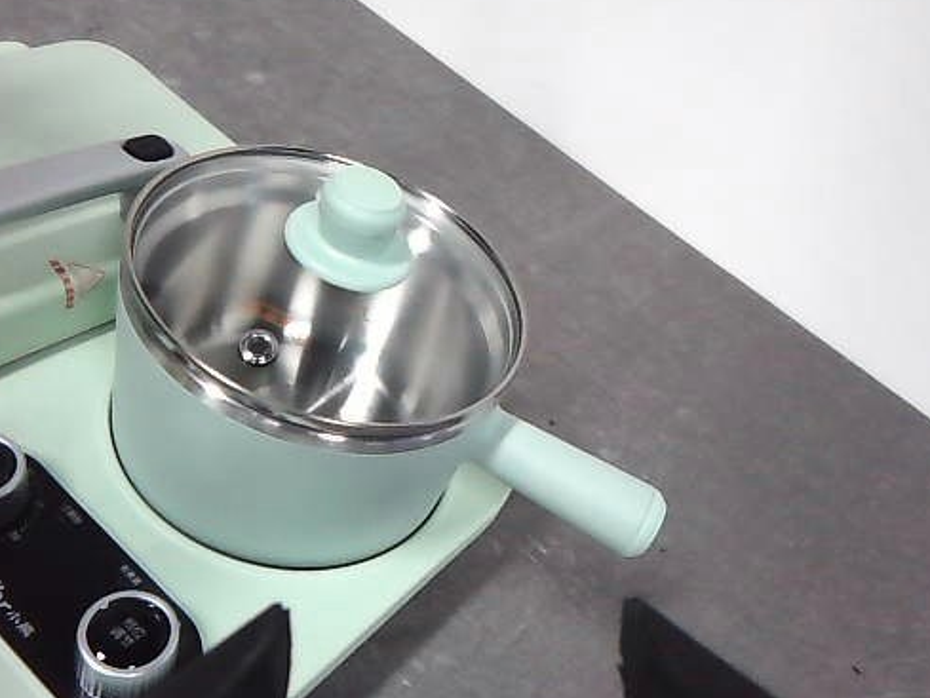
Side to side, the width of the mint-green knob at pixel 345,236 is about 4.3 cm.
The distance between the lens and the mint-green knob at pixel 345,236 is 30.8 cm.
